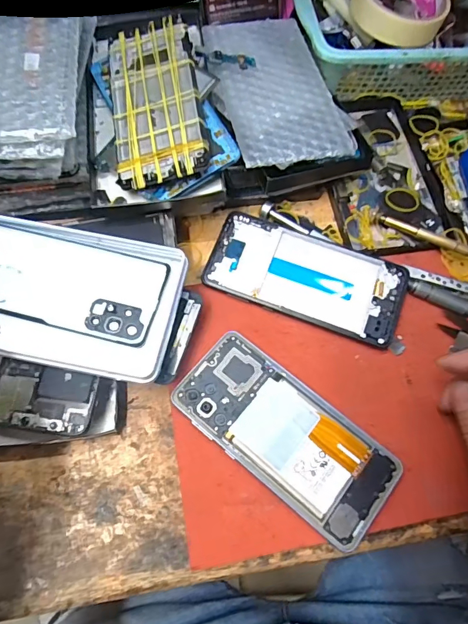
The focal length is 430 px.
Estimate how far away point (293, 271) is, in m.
0.343
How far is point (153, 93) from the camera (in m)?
0.332
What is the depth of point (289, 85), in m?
0.361
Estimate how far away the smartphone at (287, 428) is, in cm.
30.3
